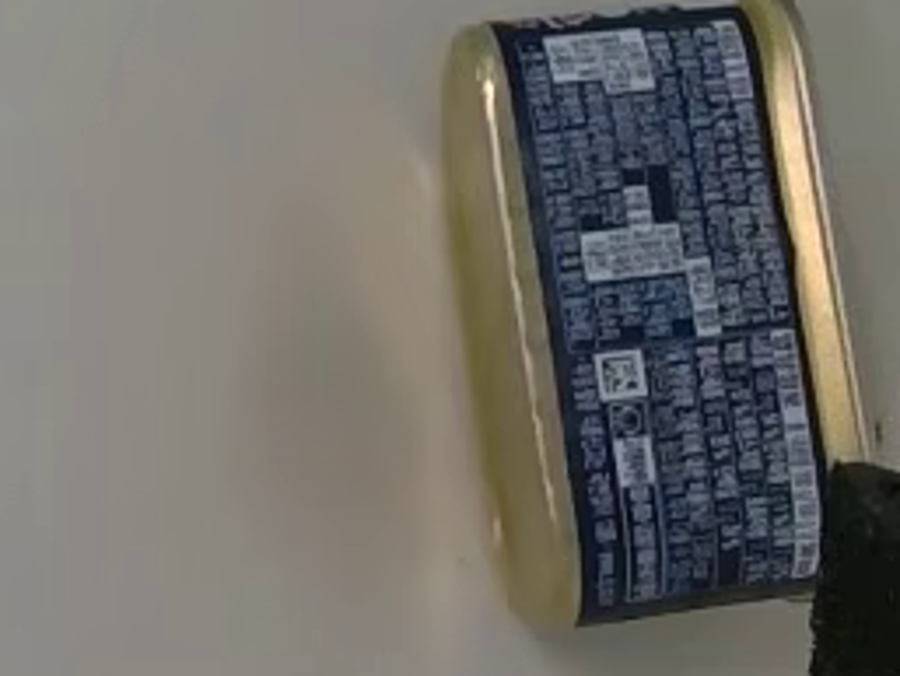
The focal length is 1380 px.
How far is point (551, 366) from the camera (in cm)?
20.4
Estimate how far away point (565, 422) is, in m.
0.20
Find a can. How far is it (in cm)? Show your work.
Pixel: (663, 316)
Opposite edges: (606, 15), (700, 607)
Apparent size = √((700 - 606)² + (607 - 15)²) = 599 px
True size ≈ 9.3 cm
Distance from the camera = focal length · true size / apparent size = 1380 · 9.3 / 599 = 21.4 cm
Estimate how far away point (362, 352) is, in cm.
25.2
